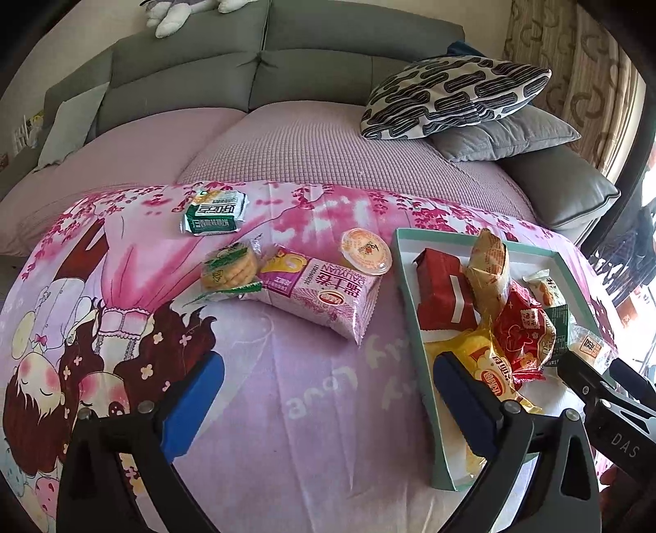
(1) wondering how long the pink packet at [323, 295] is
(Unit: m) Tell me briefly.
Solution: It's about 0.093 metres long.
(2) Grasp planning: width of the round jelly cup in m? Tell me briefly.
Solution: About 0.049 metres across.
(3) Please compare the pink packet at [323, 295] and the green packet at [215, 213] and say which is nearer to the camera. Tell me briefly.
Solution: The nearer one is the pink packet.
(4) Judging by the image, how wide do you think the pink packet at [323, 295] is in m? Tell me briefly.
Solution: 0.047 metres or so.
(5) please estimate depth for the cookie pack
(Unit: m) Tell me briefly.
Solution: 0.179 metres.
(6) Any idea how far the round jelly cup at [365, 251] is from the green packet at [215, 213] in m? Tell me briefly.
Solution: Around 0.155 metres, point to point.
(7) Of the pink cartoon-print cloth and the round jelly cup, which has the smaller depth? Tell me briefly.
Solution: The nearer one is the pink cartoon-print cloth.
